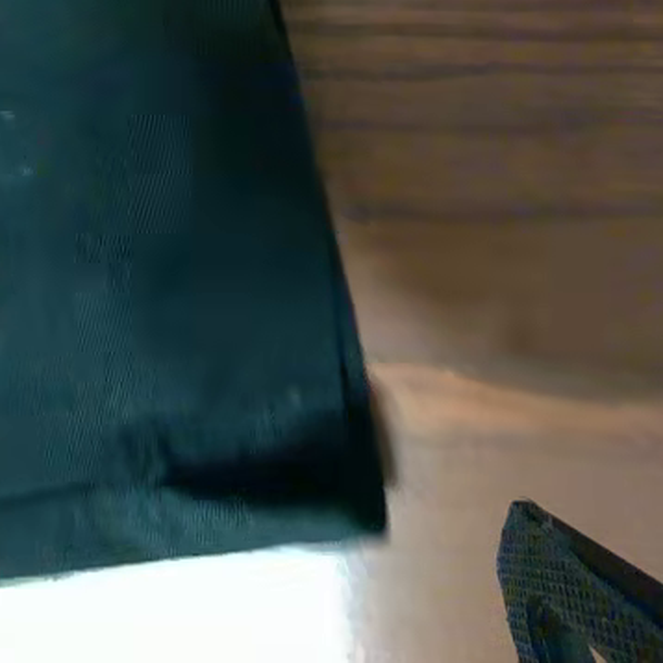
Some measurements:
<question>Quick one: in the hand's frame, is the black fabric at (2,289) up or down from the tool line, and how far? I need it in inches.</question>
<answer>You'd move 0.9 inches up.</answer>
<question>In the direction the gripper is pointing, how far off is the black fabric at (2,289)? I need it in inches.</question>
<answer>About 2.2 inches, forward only.</answer>
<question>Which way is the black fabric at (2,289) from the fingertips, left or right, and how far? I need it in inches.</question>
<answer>Something like 2.2 inches to the left.</answer>
